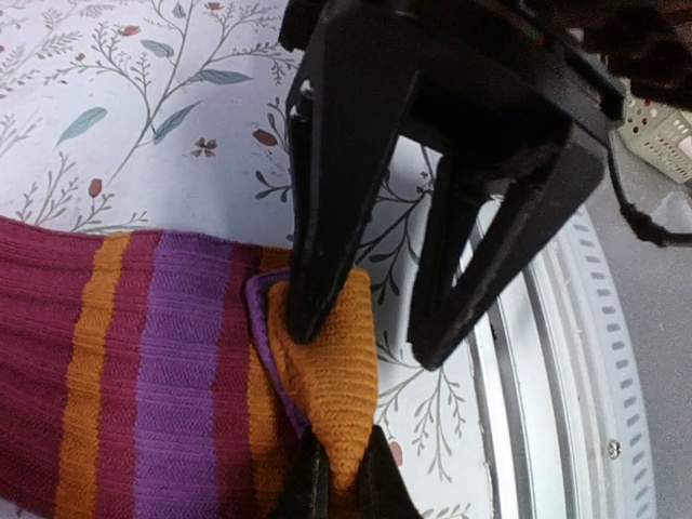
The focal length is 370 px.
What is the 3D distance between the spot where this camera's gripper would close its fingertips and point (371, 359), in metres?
0.03

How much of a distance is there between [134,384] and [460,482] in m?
0.11

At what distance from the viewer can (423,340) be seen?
9.7 centimetres

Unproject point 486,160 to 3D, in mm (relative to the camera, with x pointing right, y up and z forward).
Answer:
(39, 26, 94)

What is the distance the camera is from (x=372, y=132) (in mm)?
69

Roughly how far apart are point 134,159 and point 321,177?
0.09m

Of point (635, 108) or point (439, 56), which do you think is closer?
point (439, 56)

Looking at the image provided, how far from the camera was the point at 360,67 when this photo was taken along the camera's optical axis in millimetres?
64

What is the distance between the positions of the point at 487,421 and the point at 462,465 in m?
0.02

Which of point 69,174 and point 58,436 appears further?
point 69,174

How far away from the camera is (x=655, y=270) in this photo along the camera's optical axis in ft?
0.72

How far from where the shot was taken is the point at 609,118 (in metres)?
0.08

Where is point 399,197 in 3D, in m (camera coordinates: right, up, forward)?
(0.024, 0.024, 0.153)

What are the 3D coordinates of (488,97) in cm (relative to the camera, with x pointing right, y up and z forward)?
(3.5, 3.7, 7.8)

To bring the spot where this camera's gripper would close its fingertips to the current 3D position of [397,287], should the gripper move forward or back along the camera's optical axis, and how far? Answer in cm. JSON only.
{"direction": "forward", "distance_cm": 4.0}

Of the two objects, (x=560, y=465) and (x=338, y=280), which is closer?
(x=338, y=280)

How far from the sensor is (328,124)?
6.9 centimetres

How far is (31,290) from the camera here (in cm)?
8.0

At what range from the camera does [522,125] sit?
83mm

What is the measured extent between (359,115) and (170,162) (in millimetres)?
88

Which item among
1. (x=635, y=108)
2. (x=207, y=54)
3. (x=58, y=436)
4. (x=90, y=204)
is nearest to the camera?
(x=58, y=436)

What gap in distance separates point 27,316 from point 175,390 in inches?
1.94

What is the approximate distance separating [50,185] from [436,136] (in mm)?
138

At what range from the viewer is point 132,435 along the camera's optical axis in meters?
0.07

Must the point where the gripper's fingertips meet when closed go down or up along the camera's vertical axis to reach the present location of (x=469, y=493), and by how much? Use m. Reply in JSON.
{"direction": "down", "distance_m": 0.033}

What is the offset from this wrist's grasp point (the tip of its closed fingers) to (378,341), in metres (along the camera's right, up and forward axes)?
(0.012, 0.022, 0.028)

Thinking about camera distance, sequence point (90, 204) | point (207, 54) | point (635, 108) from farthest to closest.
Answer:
point (635, 108), point (207, 54), point (90, 204)
